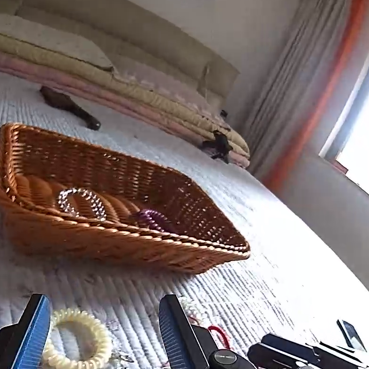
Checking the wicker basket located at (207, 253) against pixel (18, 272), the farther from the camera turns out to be the wicker basket located at (207, 253).
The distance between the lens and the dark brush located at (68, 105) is 0.78 m.
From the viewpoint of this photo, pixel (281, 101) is 2.35 m away.
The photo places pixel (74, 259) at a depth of 0.25 m.
